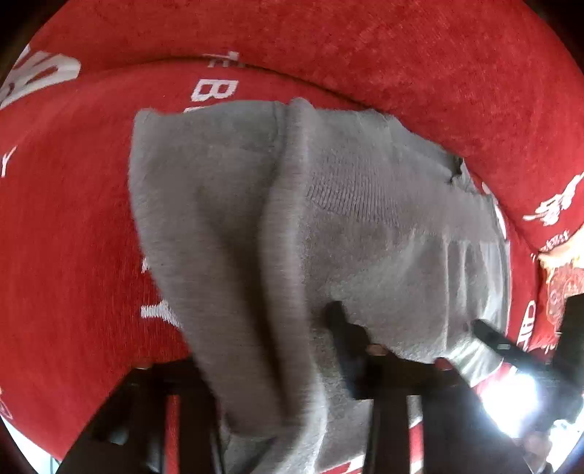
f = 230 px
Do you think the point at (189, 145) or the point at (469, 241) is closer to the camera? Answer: the point at (189, 145)
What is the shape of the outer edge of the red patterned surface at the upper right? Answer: Curved, rounded
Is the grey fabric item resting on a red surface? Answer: Yes, it is resting on a red surface.
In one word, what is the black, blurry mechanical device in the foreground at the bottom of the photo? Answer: Gripper
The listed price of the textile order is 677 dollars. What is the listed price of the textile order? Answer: 677 dollars
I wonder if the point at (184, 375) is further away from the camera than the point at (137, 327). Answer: no
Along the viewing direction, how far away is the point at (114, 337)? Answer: approx. 110 millimetres
